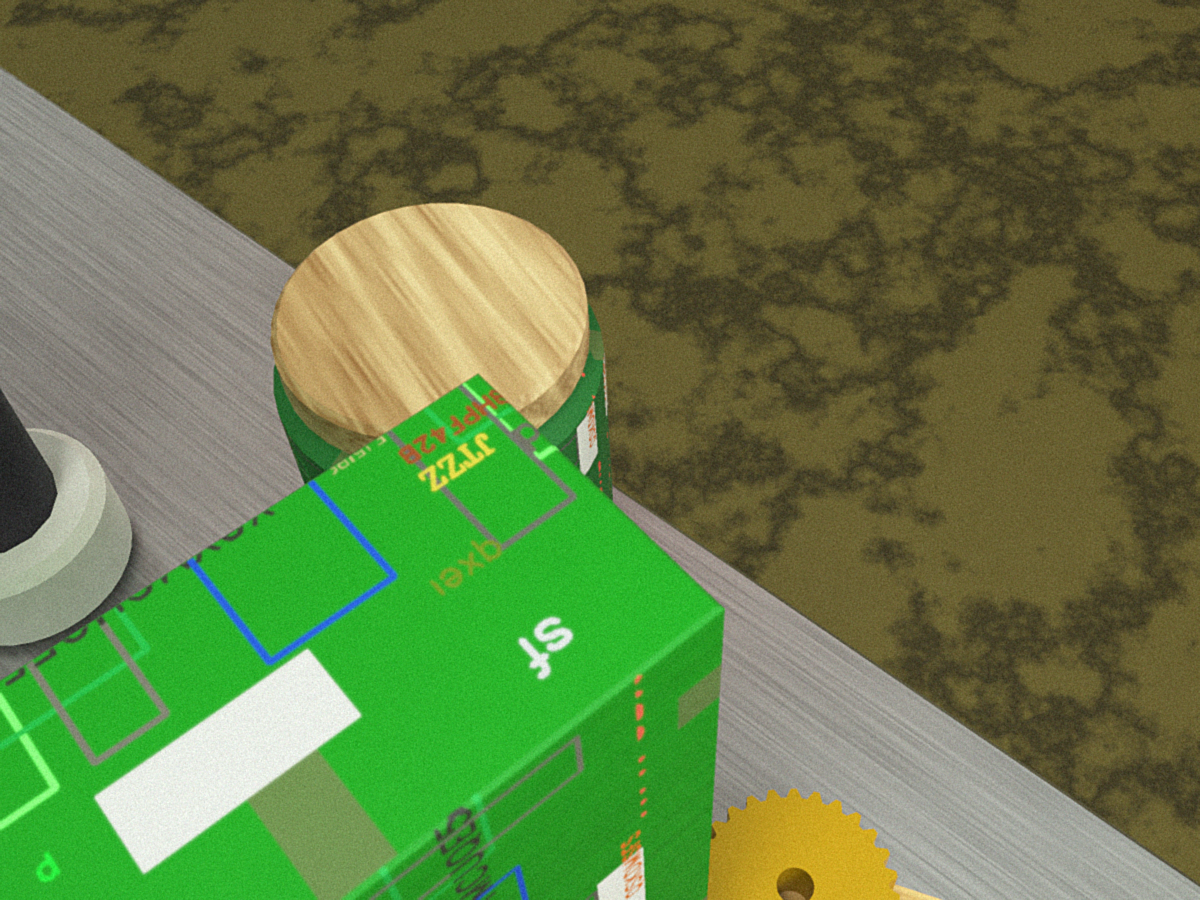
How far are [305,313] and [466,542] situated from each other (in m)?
0.161

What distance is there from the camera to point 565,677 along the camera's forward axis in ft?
0.632

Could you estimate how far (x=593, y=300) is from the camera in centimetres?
152.3

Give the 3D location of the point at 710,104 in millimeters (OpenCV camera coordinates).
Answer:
(138, -431, 1713)

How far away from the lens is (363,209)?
5.334 ft

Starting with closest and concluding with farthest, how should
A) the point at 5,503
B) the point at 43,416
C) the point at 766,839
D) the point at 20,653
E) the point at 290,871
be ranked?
the point at 290,871 < the point at 766,839 < the point at 5,503 < the point at 20,653 < the point at 43,416

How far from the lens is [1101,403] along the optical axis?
1407 mm

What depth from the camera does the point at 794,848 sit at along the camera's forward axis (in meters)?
0.380

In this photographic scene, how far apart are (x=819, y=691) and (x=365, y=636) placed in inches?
10.12

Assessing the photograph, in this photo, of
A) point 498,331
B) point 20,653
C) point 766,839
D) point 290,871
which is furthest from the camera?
point 20,653

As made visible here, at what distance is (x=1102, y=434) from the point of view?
4.539ft

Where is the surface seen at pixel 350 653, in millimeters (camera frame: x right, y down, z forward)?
(-36, 29, 196)

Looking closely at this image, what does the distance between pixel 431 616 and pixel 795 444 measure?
1214 mm

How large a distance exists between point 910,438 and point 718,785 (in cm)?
102.4

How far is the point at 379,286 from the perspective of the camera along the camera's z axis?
1.165 feet

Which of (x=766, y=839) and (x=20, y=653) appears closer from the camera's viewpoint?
(x=766, y=839)

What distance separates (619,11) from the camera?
1835 mm

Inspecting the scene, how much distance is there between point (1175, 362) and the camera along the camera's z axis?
1.435m

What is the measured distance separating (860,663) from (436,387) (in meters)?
0.178

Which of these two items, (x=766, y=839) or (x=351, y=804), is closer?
(x=351, y=804)

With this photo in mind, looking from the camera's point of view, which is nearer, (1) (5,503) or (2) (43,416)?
(1) (5,503)

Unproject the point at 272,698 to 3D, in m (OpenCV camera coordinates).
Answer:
(-0.046, 0.035, 0.193)
